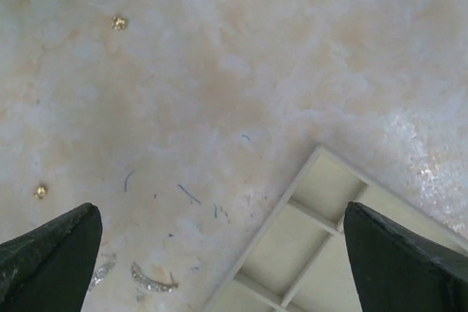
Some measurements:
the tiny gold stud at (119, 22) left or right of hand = Left.
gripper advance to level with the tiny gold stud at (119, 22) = 0.221 m.
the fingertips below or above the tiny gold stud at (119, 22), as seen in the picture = Below.
